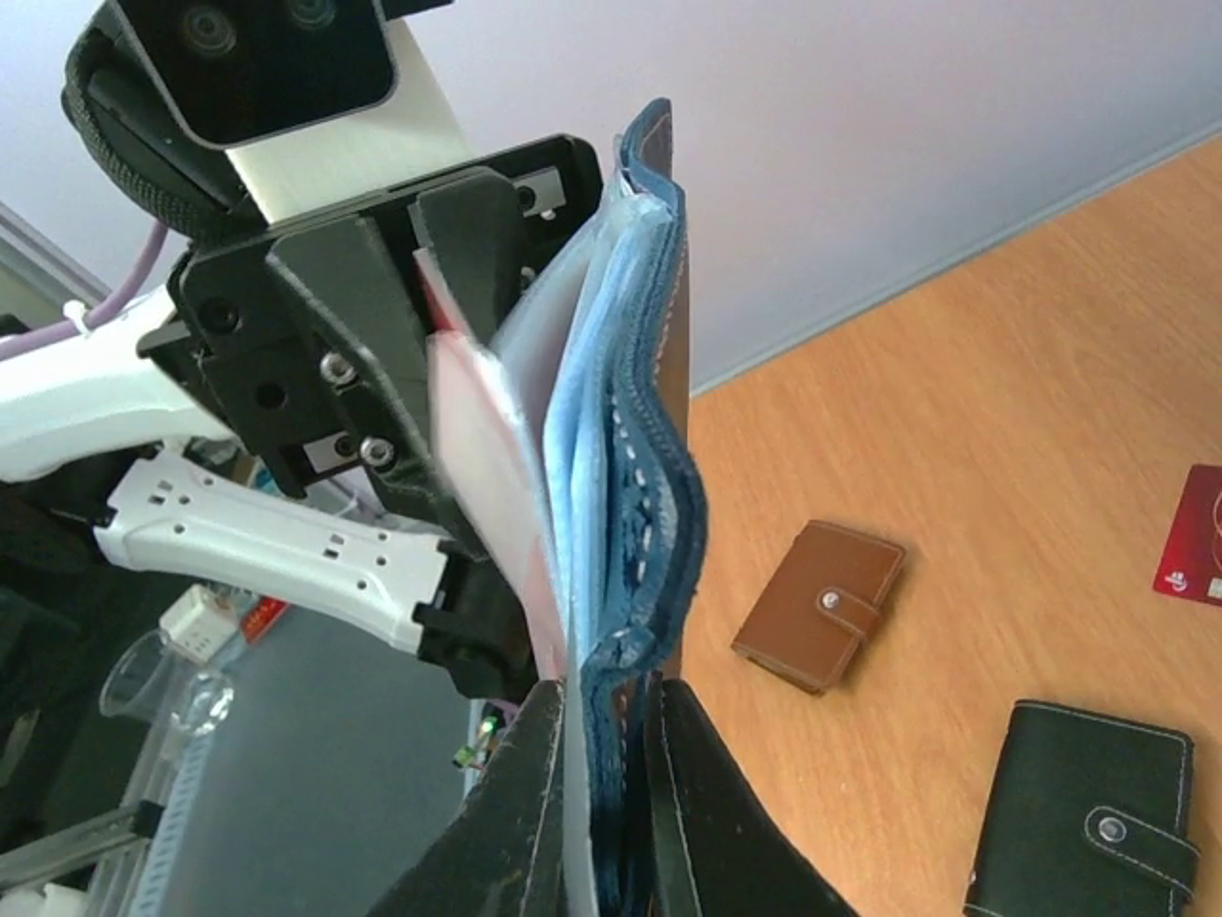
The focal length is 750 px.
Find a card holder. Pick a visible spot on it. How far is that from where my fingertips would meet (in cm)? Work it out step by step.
Where the fingertips would meet: at (610, 719), depth ≈ 9.5 cm
Card holder: at (816, 612), depth ≈ 47.0 cm
Forward = object depth - fingertip depth = 47.0 - 9.5 = 37.5 cm
Right of the fingertips ≈ 13.1 cm
Down from the fingertips ≈ 6.6 cm
Total distance = sqrt(forward^2 + right^2 + down^2) = sqrt(37.5^2 + 13.1^2 + 6.6^2) = 40.3 cm
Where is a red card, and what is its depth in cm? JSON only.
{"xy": [1190, 572], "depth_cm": 38.6}
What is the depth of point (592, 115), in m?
0.578
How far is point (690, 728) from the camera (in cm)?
7.5
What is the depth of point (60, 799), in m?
2.440
